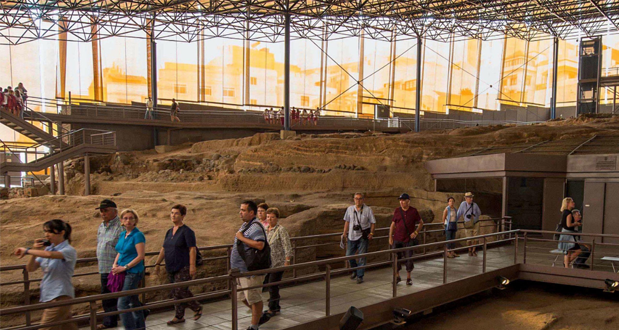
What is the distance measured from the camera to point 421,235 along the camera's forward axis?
1140 centimetres

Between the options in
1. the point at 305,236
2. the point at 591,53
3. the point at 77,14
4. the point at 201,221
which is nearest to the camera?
the point at 305,236

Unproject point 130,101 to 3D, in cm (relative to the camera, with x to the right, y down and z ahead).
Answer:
(-1109, -398, 3138)

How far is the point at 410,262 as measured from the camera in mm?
7602

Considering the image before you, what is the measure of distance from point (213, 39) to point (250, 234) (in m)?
31.7

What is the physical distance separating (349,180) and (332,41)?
953 inches

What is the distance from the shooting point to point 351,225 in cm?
761

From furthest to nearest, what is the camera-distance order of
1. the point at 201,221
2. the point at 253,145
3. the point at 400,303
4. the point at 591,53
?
1. the point at 591,53
2. the point at 253,145
3. the point at 201,221
4. the point at 400,303

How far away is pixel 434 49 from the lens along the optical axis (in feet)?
138

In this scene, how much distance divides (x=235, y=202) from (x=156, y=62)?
21834 mm

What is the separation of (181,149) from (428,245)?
22159 mm

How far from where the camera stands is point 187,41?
106 ft

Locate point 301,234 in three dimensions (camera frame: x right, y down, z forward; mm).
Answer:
(-149, 1357, 9883)

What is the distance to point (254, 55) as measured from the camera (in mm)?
36188

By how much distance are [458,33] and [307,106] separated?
14810 millimetres

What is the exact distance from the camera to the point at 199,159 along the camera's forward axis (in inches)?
893

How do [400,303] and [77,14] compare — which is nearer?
[400,303]

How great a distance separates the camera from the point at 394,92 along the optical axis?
41062 millimetres

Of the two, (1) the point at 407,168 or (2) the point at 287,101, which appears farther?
(2) the point at 287,101

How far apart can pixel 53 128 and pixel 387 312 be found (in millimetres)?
24887

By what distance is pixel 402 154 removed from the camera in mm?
17344

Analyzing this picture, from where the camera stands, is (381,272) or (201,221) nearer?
(381,272)

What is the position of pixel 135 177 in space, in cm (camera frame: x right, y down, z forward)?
(-732, 54, 2127)
